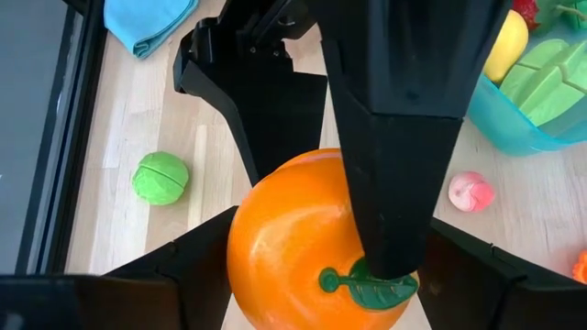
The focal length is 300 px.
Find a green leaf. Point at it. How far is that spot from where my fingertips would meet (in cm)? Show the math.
Where the fingertips would meet: pixel (323, 219), depth ≈ 11.0 cm
Green leaf: pixel (367, 291), depth ≈ 7.7 cm
Ahead = object depth − fingertip depth = 7.7 − 11.0 = -3.3 cm
Right of the fingertips ≈ 0.8 cm
Down from the fingertips ≈ 1.3 cm
Straight-line distance = √(ahead² + right² + down²) = √((-3.3)² + 0.8² + 1.3²) = 3.6 cm
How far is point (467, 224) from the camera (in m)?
0.234
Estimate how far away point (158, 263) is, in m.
0.062
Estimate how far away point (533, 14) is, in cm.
23.3
